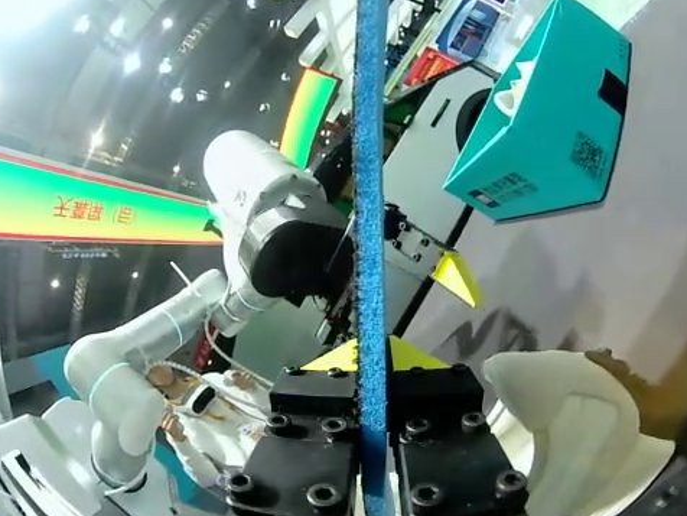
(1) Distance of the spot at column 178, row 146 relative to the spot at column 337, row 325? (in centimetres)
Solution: 666.7 cm.
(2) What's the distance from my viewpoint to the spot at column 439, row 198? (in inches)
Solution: 98.2 in.
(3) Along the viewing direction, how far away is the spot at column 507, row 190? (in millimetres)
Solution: 398 mm.
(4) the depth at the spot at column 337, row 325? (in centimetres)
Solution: 26.0 cm.
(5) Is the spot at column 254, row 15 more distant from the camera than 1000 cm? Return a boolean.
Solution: False
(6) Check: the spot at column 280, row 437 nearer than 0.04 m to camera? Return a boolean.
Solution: False
